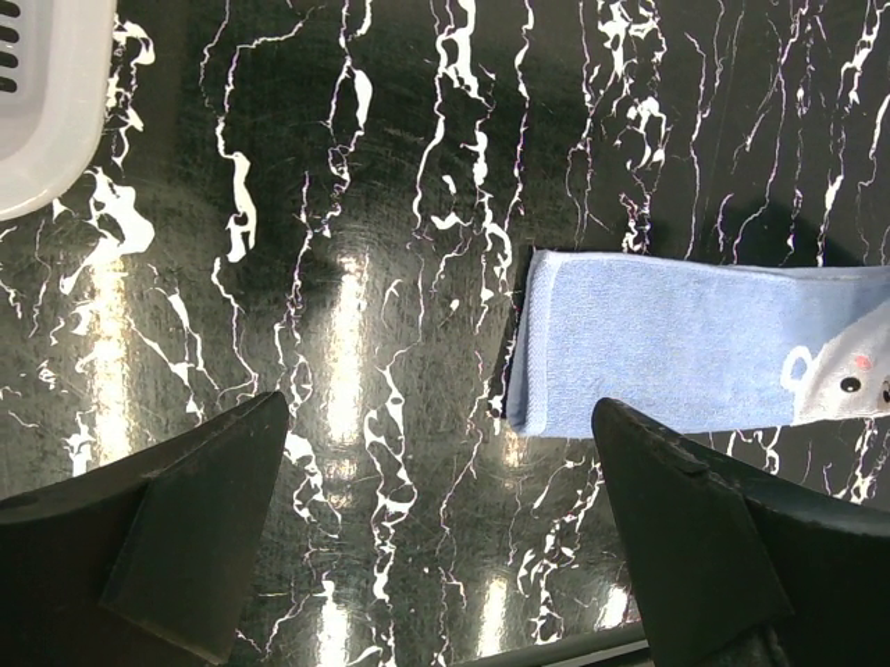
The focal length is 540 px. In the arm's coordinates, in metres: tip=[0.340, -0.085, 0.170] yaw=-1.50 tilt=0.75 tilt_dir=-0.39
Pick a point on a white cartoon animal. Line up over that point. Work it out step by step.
White cartoon animal: pixel (844, 382)
Where the gripper would land: (329, 316)
Error right in the picture ≈ 0.404 m
Error up in the picture ≈ -0.069 m
Picture right, in the arm's axes = (cos(yaw), sin(yaw)) = (cos(-1.50), sin(-1.50)) = (0.071, -0.997)
Picture up, in the arm's axes = (-sin(yaw), cos(yaw)) = (0.997, 0.071)
Move = error right * picture right + error up * picture up = 0.404 * (0.071, -0.997) + (-0.069) * (0.997, 0.071) = (-0.040, -0.408) m
Goal = tip + move = (0.340, -0.085) + (-0.040, -0.408) = (0.300, -0.493) m
Length of the move = sqrt((-0.040)^2 + (-0.408)^2) = 0.410 m
Lined up before moving (within 0.02 m)? 0.410 >= 0.02, so no
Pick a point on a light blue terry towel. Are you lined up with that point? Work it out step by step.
Light blue terry towel: pixel (712, 348)
Where the gripper would land: (329, 316)
Error right in the picture ≈ 0.266 m
Error up in the picture ≈ -0.033 m
Picture right, in the arm's axes = (cos(yaw), sin(yaw)) = (cos(-1.50), sin(-1.50)) = (0.071, -0.997)
Picture up, in the arm's axes = (-sin(yaw), cos(yaw)) = (0.997, 0.071)
Move = error right * picture right + error up * picture up = 0.266 * (0.071, -0.997) + (-0.033) * (0.997, 0.071) = (-0.014, -0.268) m
Goal = tip + move = (0.340, -0.085) + (-0.014, -0.268) = (0.326, -0.353) m
Length of the move = sqrt((-0.014)^2 + (-0.268)^2) = 0.268 m
Lined up (within 0.02 m)? 0.268 >= 0.02, so no
